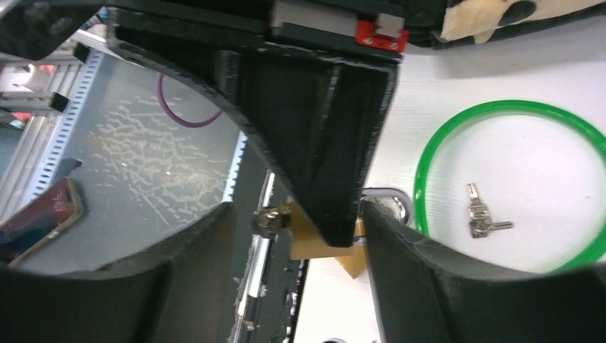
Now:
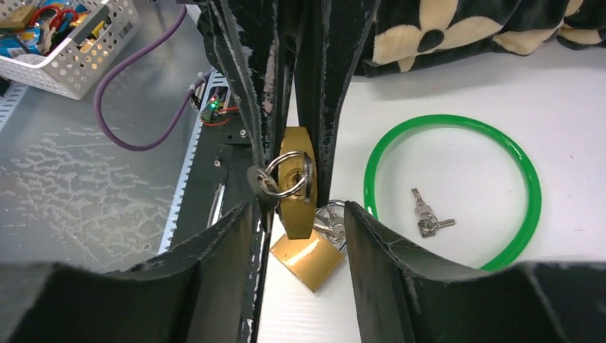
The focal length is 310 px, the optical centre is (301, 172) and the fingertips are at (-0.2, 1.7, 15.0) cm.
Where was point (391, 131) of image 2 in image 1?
[455, 117]
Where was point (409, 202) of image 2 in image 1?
[463, 198]
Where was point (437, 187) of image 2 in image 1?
[499, 184]
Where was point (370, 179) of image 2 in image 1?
[423, 170]
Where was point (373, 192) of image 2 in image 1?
[424, 184]
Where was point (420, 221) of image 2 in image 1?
[472, 220]
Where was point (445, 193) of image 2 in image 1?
[507, 192]
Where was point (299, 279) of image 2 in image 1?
[340, 263]
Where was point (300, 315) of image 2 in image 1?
[341, 296]
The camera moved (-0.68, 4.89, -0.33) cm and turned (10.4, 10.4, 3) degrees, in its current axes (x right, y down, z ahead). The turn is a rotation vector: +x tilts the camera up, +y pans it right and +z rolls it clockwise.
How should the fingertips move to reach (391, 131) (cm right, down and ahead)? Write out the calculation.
In image 1: (455, 117)
Lens distortion: small
Without the rotation = (455, 117) rotated by (-10.4, -10.4, -3) degrees = (387, 170)
Parallax in y = 170 - 131 = 39 px
Pixels from centre = 170 - 172 = -2 px
Depth = (focal length · move down - pixels from centre · move ahead) / parallax = (310 · 4.89 - (-2) · (-0.33)) / 39 = (1515.9 - 0.66) / 39 = 1515.24 / 39 = 38.9 cm
Right of the camera = (x - centre x) · depth / focal length = (391 - 301) · 38.9 / 310 = 11.3 cm
Down from the camera = (y - centre y) · depth / focal length = (131 - 172) · 38.9 / 310 = -5.1 cm
From the fingertips = (right, down, depth) - fingertips = (11.3, -5.1, 38.9) - (-0.2, 1.7, 15.0) = (11.5, -6.8, 23.9) cm
Would the fingertips close on that exact spot? no
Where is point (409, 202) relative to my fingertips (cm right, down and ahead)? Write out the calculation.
In image 1: (463, 198)
Lens distortion: small
Without the rotation = (463, 198) rotated by (-10.4, -10.4, -3) degrees = (403, 245)
Parallax in y = 245 - 202 = 43 px
Pixels from centre = 245 - 172 = 73 px
Depth = (focal length · move down - pixels from centre · move ahead) / parallax = (310 · 4.89 - 73 · (-0.33)) / 43 = (1515.9 - (-24.09)) / 43 = 1539.99 / 43 = 35.8 cm
Right of the camera = (x - centre x) · depth / focal length = (409 - 301) · 35.8 / 310 = 12.5 cm
Down from the camera = (y - centre y) · depth / focal length = (202 - 172) · 35.8 / 310 = 3.5 cm
From the fingertips = (right, down, depth) - fingertips = (12.5, 3.5, 35.8) - (-0.2, 1.7, 15.0) = (12.7, 1.8, 20.8) cm
Would the fingertips close on that exact spot? no
